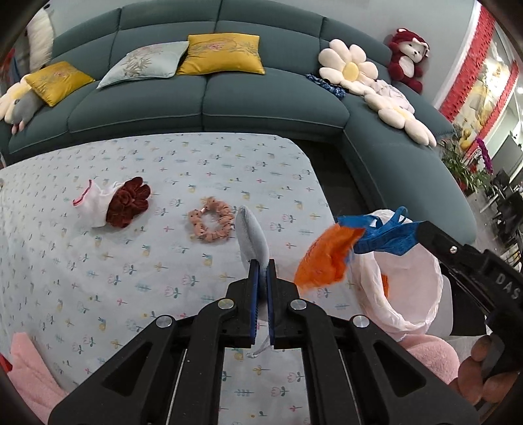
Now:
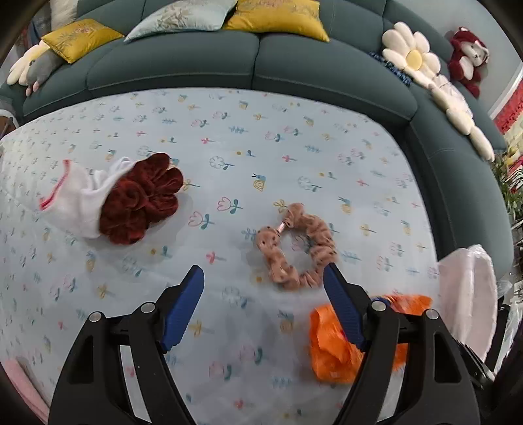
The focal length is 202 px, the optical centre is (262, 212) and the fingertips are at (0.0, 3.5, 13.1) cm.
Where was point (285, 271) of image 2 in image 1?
[203, 230]
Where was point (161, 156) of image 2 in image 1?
[138, 178]
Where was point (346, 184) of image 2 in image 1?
[248, 183]
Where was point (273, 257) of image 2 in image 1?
[196, 222]
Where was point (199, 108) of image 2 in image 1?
[158, 149]
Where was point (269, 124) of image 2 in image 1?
[200, 155]
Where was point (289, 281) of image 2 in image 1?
[206, 234]
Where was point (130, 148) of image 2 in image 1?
[117, 177]
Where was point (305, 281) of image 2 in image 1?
[215, 235]
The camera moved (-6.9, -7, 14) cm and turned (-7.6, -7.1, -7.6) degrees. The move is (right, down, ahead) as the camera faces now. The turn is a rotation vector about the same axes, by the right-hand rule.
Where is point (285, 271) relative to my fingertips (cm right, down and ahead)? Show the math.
Same point in image 1: (203, 230)
Lens distortion: small
Without the rotation = (203, 230) rotated by (7.6, 7.1, 7.6) degrees = (229, 197)
Parallax in y = 197 - 271 = -74 px
Pixels from centre = 197 - 212 = -15 px
Depth = (focal length * move down - pixels from centre * move ahead) / parallax = (202 * (-7) - (-15) * 14) / (-74) = (-1414 - (-210)) / (-74) = -1204 / (-74) = 16.3 cm
Right of the camera ≈ 1.9 cm
Down from the camera ≈ 4.9 cm
Offset = (right, down, depth) - fingertips = (1.9, 4.9, 16.3) - (0.0, 3.5, 13.1) = (1.9, 1.4, 3.2) cm
Is that point where the fingertips would close? no
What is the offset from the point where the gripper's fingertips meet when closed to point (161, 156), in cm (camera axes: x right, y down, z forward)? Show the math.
Same point in image 1: (138, 178)
Lens distortion: too large to triangulate
Depth by eye ≈ 15.1 cm
Right of the camera ≈ -8.6 cm
Down from the camera ≈ -4.8 cm
Offset = (right, down, depth) - fingertips = (-8.6, -4.8, 15.1) - (0.0, 3.5, 13.1) = (-8.6, -8.3, 2.0) cm
Is that point where the fingertips would close? no
